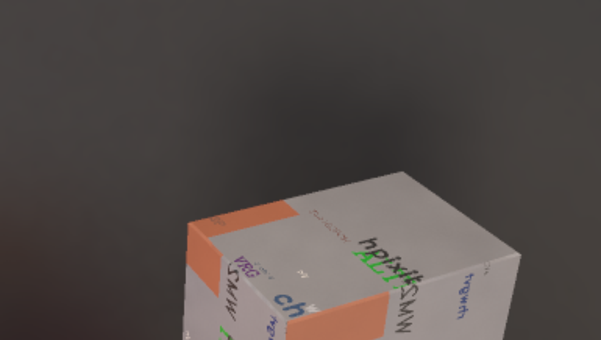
Looking at this photo, is the point at <211, 292> farther from the camera than the point at <8, 161>? Format: JSON

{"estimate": false}

Estimate the distance from the camera to the point at <74, 300>. (Unit: mm) Format: JSON

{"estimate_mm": 471}

Which is further into the scene, the point at <595, 183> or the point at <370, 222>? Format: JSON

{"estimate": "point at <595, 183>"}

Less than 600 mm between the lens and the point at <366, 72>? Format: JSON

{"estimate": true}

Is the point at <203, 205> less than 1000 mm from the camera? Format: JSON

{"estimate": true}

Please determine how far apart the point at <595, 183> and the point at <370, 222> are. (Unit: mm) Format: JSON

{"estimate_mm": 112}

